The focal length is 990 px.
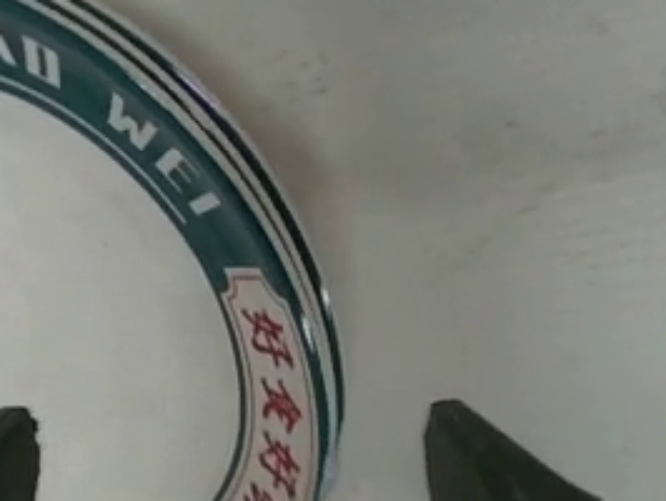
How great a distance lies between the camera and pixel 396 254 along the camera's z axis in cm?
20.8

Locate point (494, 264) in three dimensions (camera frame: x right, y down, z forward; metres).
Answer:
(0.032, 0.003, 0.203)

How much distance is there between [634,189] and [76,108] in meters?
0.107

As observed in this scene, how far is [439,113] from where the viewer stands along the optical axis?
0.192m

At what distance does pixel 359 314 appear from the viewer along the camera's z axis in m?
0.217

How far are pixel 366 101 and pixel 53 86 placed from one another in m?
0.061

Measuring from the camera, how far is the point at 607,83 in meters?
0.181

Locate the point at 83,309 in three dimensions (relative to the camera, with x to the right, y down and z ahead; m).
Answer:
(-0.059, 0.014, 0.229)

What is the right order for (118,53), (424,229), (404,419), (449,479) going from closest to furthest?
1. (449,479)
2. (118,53)
3. (424,229)
4. (404,419)

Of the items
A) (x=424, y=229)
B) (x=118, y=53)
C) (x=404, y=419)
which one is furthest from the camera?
(x=404, y=419)

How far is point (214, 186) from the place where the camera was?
18.4cm

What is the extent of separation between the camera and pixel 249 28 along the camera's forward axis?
0.195 m

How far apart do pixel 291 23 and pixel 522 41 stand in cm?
4.3

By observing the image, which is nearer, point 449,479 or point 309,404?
point 449,479

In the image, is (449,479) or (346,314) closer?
(449,479)

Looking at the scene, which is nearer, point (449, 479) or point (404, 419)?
point (449, 479)

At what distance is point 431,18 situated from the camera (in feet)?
0.607

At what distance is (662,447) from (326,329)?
76 mm

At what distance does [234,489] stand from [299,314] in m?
0.061

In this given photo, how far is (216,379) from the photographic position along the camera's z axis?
0.224 meters

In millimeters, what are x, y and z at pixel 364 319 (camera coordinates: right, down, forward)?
(7, 15, 217)

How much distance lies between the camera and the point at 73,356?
23.6 cm
